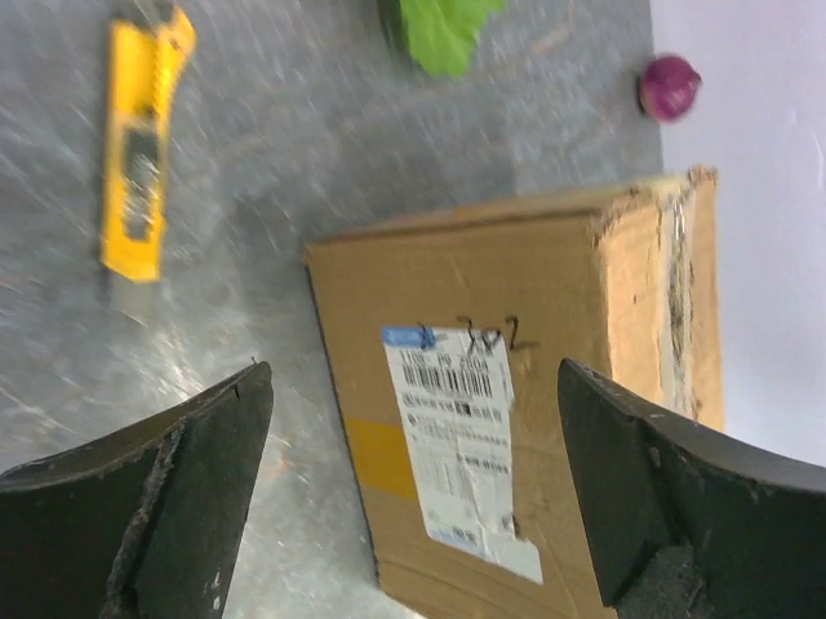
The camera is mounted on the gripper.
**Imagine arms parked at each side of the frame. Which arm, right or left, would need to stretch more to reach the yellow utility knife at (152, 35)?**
right

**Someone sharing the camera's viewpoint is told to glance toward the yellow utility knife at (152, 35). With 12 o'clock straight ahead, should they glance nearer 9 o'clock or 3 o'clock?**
9 o'clock

